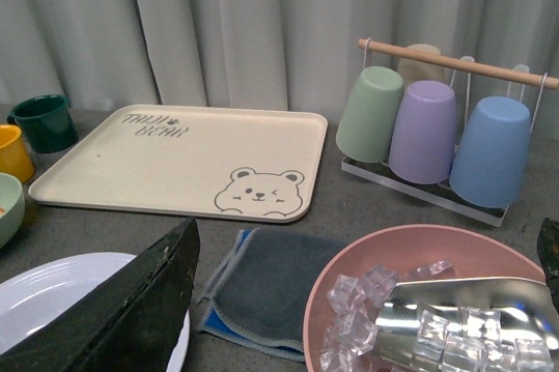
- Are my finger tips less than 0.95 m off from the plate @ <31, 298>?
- yes
